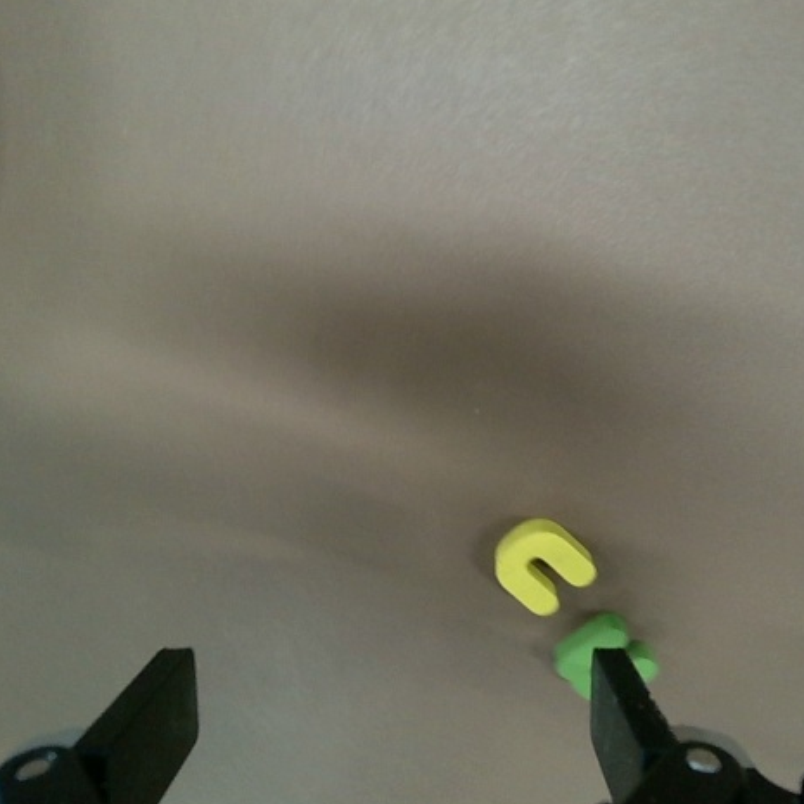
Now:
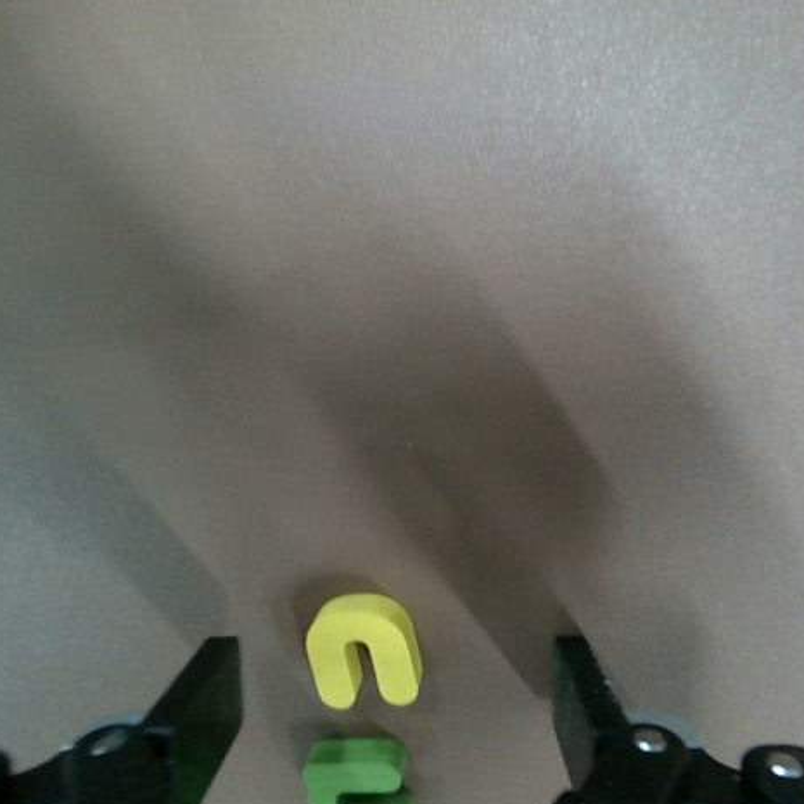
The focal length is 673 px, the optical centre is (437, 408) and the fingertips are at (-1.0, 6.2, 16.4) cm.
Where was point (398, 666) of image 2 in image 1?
[570, 559]
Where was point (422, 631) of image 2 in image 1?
[574, 527]
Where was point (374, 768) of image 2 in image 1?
[604, 636]
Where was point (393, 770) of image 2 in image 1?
[617, 631]
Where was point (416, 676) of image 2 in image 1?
[587, 559]
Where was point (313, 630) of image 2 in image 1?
[498, 569]
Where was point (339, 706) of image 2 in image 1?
[549, 611]
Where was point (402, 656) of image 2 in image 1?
[568, 551]
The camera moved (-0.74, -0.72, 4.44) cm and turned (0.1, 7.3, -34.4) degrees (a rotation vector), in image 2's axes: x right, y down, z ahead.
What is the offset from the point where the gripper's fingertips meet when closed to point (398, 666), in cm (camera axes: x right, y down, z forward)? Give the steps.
In image 1: (570, 559)
Lens distortion: small
With the camera's turn undone = (570, 559) rotated by (-0.1, -7.3, 34.4) degrees = (380, 583)
Parallax in y = 583 - 666 = -83 px
Pixels from centre = 583 - 408 = 175 px
Depth = (focal length · move down - pixels from centre · move ahead) / parallax = (673 · (-0.72) - 175 · 4.44) / (-83) = (-484.56 - 777) / (-83) = -1261.56 / (-83) = 15.2 cm
Right of the camera = (x - centre x) · depth / focal length = (398 - 437) · 15.2 / 673 = -0.9 cm
Down from the camera = (y - centre y) · depth / focal length = (666 - 408) · 15.2 / 673 = 5.8 cm
From the fingertips = (right, down, depth) - fingertips = (-0.9, 5.8, 15.2) - (-1.0, 6.2, 16.4) = (0.1, -0.4, -1.2) cm
Between the fingers? yes
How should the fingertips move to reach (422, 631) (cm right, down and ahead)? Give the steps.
In image 1: (574, 527)
Lens distortion: small
With the camera's turn undone = (574, 527) rotated by (-0.1, -7.3, 34.4) degrees = (401, 558)
Parallax in y = 558 - 631 = -73 px
Pixels from centre = 558 - 408 = 150 px
Depth = (focal length · move down - pixels from centre · move ahead) / parallax = (673 · (-0.72) - 150 · 4.44) / (-73) = (-484.56 - 666) / (-73) = -1150.56 / (-73) = 15.8 cm
Right of the camera = (x - centre x) · depth / focal length = (422 - 437) · 15.8 / 673 = -0.4 cm
Down from the camera = (y - centre y) · depth / focal length = (631 - 408) · 15.8 / 673 = 5.2 cm
From the fingertips = (right, down, depth) - fingertips = (-0.4, 5.2, 15.8) - (-1.0, 6.2, 16.4) = (0.6, -1.0, -0.6) cm
Between the fingers? yes
